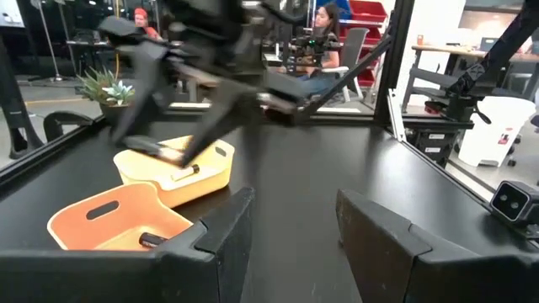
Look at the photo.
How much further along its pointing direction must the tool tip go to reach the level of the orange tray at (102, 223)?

about 6.0 inches

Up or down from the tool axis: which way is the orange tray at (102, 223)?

down

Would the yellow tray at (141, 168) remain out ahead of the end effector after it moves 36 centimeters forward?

no

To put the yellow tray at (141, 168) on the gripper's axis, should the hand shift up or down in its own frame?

down

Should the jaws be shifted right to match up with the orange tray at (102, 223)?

no

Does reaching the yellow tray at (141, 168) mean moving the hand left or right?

left

